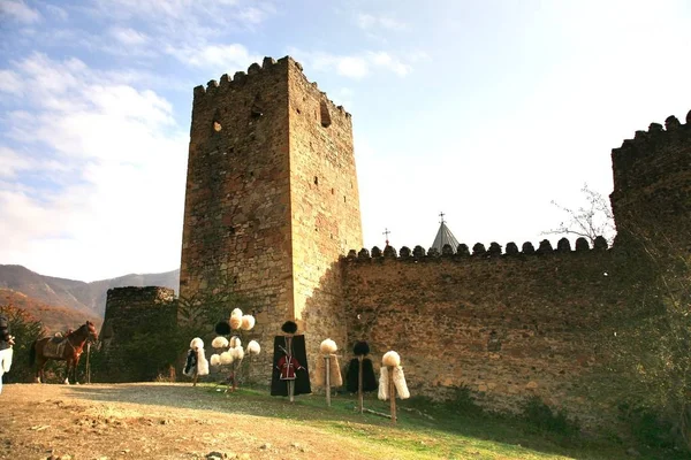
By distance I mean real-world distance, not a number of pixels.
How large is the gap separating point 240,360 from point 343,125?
10225 mm

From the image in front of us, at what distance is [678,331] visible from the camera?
38.7 feet

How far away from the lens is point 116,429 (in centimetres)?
714

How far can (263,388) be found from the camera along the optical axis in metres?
14.2

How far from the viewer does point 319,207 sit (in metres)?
17.3

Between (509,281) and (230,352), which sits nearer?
(230,352)

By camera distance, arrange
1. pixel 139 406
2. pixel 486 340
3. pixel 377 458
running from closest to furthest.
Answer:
pixel 377 458 < pixel 139 406 < pixel 486 340

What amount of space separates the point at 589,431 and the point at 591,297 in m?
3.29

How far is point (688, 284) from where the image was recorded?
12.3 meters

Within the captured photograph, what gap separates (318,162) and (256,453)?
12.1 m

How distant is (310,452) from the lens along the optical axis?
719 centimetres

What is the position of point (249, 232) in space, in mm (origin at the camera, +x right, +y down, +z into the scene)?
(-2670, 80, 16094)

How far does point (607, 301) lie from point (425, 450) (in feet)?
26.8

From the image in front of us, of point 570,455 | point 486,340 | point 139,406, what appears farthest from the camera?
point 486,340

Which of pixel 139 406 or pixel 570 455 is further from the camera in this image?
pixel 570 455

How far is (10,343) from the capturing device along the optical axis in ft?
27.5

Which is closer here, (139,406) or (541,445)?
(139,406)

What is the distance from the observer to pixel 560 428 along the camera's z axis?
13.6m

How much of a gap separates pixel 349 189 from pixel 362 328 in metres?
5.08

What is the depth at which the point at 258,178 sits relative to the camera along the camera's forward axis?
16.5 metres

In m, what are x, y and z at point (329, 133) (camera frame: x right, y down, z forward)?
(-0.51, -3.19, 19.20)

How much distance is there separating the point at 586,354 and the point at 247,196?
9.92 m

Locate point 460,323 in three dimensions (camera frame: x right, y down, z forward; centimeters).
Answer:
(312, 255, 1578)
